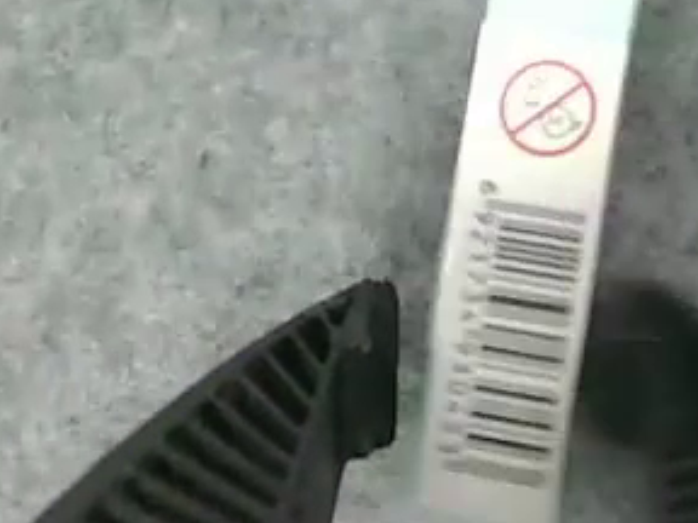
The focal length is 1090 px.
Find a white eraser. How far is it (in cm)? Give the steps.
Location: (539, 190)
Endpoints: (445, 239), (598, 262)
Span in pixels = sqrt((598 - 445)^2 + (262 - 239)^2) = 155 px
True span: about 1.6 cm
Depth = focal length * true span / span in pixels = 1090 * 1.6 / 155 = 11.3 cm
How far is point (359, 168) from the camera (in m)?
0.13
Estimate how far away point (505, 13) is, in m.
0.11
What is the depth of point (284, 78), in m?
0.13
